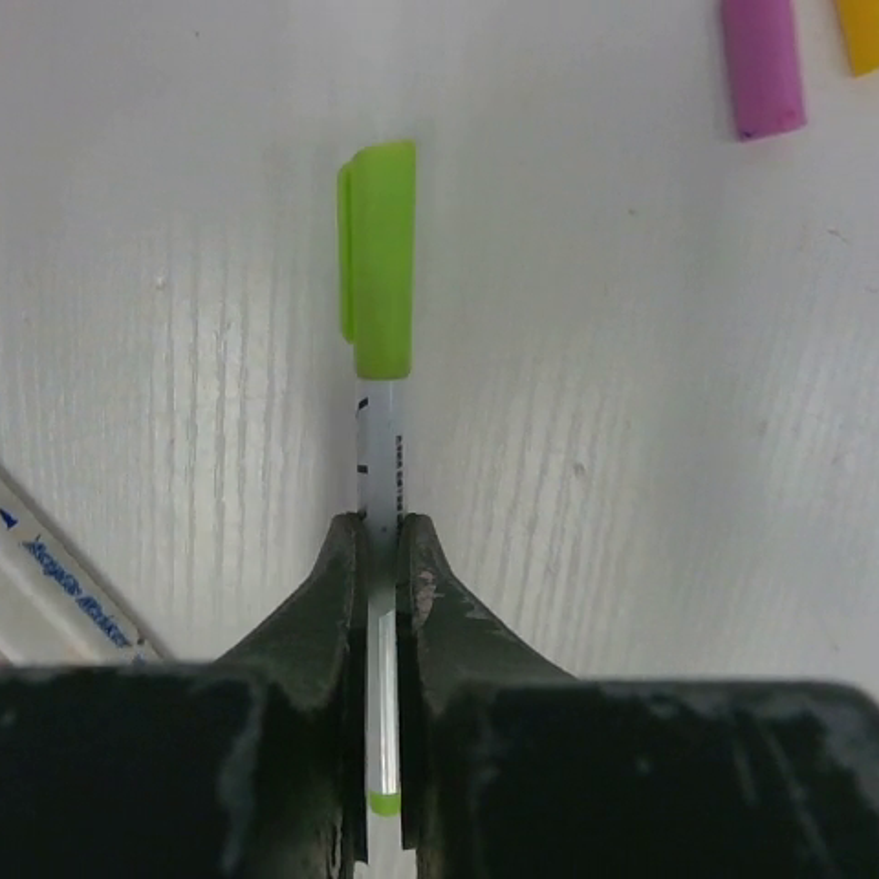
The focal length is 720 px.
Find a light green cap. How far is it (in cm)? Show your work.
Position in the image: (376, 182)
Endpoints: (376, 145), (376, 379)
Apparent size = 379 - 145 = 234 px
Real size ≈ 4.6 cm
Depth = focal length · real size / apparent size = 720 · 4.6 / 234 = 14.2 cm
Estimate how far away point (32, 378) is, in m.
0.154
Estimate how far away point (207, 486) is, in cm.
16.1
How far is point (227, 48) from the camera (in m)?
0.141
